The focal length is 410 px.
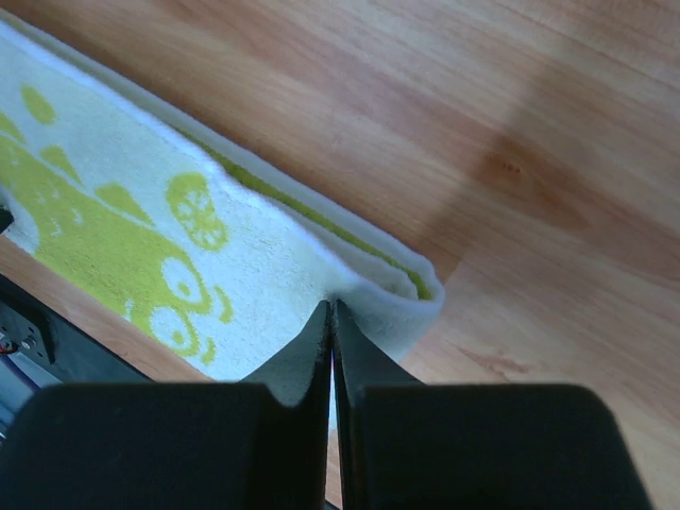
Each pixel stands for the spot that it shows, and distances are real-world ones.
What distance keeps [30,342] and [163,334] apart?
0.222 metres

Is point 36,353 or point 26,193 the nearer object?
point 26,193

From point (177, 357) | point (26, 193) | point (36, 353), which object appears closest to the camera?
point (26, 193)

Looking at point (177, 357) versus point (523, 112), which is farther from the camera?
point (177, 357)

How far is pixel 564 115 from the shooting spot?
92 mm

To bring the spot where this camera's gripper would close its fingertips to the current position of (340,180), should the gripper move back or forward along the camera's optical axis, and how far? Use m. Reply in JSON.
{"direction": "back", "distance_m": 0.020}

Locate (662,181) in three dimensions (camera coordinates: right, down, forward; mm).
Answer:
(74, -16, 91)

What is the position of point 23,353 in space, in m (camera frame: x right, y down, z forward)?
(-0.288, 0.092, 0.375)

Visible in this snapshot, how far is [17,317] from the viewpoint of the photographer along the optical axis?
0.326 meters

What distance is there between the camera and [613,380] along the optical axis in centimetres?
12.6

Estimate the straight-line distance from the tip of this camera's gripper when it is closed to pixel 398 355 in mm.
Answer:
30

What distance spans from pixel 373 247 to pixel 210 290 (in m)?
0.079

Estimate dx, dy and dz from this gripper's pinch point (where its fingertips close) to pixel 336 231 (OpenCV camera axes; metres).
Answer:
(0.001, -0.027, -0.018)

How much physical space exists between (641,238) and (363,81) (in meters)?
0.080

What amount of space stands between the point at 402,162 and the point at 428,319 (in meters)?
0.053

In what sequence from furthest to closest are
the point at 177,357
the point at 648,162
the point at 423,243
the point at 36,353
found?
the point at 36,353 → the point at 177,357 → the point at 423,243 → the point at 648,162

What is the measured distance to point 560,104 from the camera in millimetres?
92

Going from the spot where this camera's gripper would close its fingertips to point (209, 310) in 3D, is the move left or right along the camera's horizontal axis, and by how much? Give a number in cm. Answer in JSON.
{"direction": "left", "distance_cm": 5.4}

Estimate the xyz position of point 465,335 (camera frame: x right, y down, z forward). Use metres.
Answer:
(0.045, 0.028, 0.142)

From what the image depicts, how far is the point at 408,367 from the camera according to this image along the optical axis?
0.542 ft

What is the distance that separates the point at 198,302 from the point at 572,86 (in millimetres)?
157

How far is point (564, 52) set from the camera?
0.282ft

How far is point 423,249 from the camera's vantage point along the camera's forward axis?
130 millimetres

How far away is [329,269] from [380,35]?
2.67 inches

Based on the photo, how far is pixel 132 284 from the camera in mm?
198

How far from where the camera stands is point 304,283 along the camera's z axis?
0.467 ft

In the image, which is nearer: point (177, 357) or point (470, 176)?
point (470, 176)
